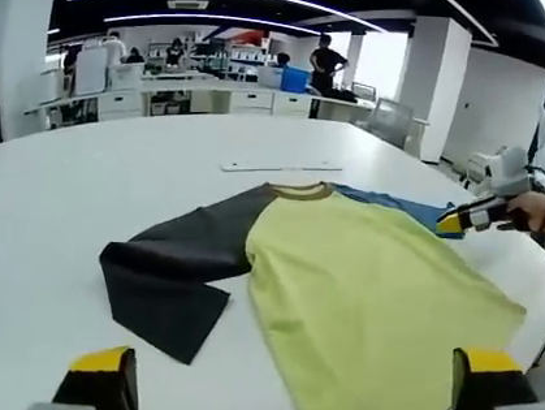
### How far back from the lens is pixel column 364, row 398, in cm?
17

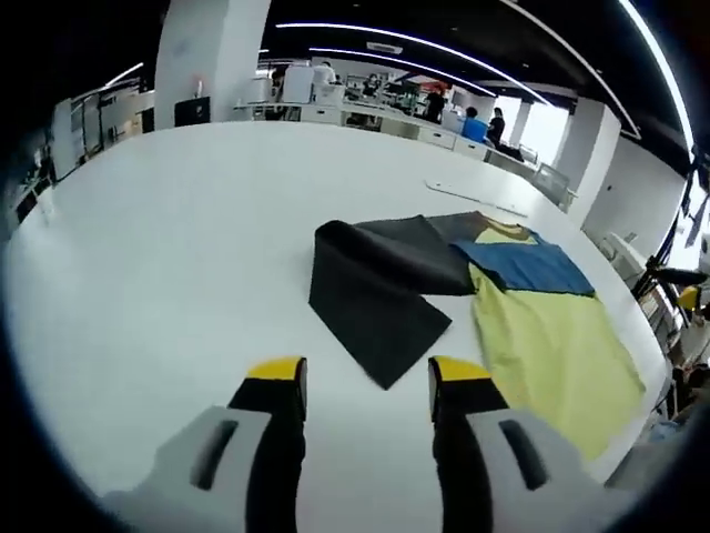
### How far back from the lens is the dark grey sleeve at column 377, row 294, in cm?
20

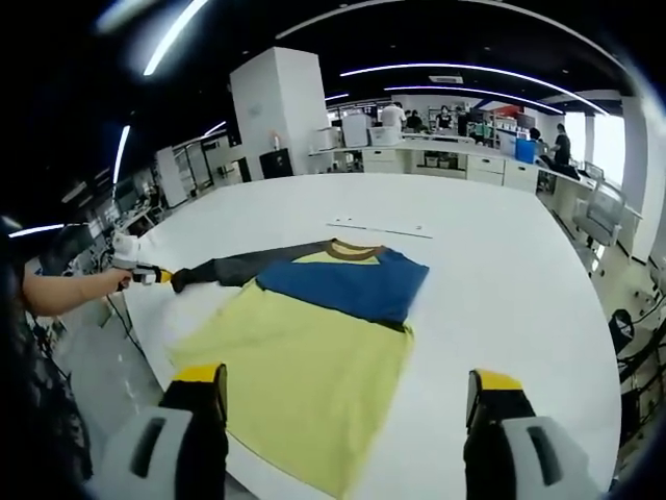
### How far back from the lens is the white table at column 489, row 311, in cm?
29

